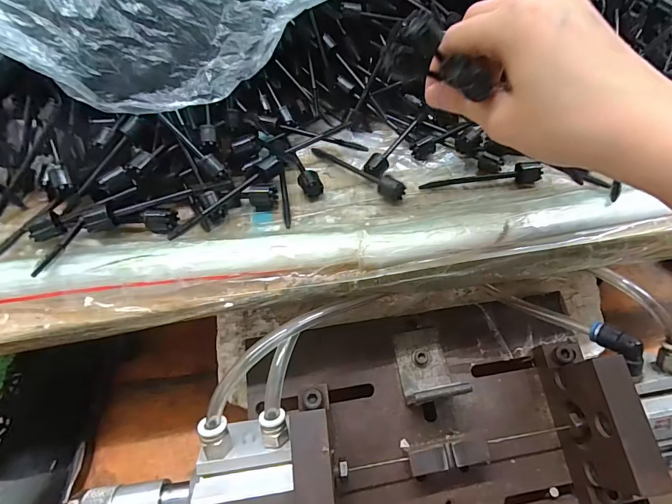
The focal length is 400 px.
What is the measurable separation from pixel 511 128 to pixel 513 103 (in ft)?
0.04

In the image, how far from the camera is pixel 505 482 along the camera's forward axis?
256mm

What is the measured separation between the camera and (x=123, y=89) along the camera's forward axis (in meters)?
0.25

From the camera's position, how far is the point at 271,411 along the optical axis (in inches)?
8.67

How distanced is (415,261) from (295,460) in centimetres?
12.4

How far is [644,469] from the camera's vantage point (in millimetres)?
195

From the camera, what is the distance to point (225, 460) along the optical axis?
21.8cm

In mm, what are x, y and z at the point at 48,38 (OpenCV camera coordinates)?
(-151, -113, 226)

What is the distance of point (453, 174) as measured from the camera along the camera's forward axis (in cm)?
29.1

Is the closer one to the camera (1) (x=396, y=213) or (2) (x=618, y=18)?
(1) (x=396, y=213)

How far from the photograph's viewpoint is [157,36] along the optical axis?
249mm

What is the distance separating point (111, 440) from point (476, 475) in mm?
271

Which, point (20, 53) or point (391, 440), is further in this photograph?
point (391, 440)

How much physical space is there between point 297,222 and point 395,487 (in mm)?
186

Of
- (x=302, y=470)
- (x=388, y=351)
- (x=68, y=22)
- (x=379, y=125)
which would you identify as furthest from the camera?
(x=379, y=125)

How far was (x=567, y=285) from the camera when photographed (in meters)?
0.32

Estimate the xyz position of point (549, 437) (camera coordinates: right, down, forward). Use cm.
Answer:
(15.0, 13.0, 26.5)

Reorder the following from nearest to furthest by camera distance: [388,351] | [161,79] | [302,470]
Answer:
[302,470] < [161,79] < [388,351]

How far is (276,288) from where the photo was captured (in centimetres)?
23.3

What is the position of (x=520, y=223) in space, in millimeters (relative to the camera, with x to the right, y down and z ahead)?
(115, -18, 236)

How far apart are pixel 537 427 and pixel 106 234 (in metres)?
0.32

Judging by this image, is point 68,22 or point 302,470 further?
point 68,22

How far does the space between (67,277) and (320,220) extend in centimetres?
14.5
